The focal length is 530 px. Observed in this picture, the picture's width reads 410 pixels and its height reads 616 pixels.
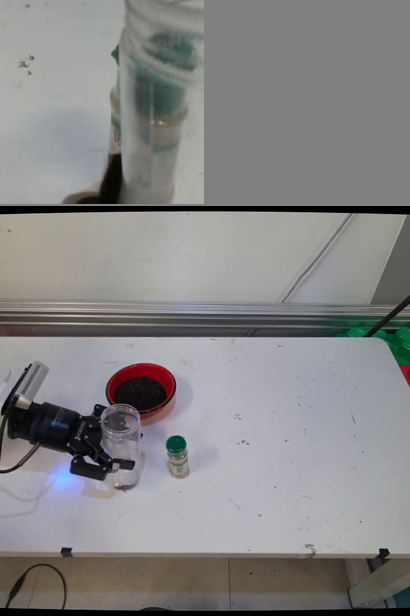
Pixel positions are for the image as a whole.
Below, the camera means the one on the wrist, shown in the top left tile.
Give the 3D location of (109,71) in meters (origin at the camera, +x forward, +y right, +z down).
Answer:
(0.405, 0.006, -0.024)

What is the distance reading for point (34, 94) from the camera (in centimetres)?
38.2

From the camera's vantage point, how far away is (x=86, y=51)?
1.392ft

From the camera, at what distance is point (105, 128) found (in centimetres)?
35.4

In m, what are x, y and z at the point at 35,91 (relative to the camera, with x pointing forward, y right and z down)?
(0.384, -0.048, -0.008)

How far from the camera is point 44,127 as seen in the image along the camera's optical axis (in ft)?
1.162

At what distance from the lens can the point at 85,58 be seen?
1.367 feet

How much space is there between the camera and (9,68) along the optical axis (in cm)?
40.5

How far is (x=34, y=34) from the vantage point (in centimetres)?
44.3

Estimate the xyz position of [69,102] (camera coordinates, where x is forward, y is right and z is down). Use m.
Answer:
(0.375, -0.023, 0.001)

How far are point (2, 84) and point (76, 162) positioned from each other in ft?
0.317

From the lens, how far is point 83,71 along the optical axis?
0.404m

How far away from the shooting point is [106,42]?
436 millimetres
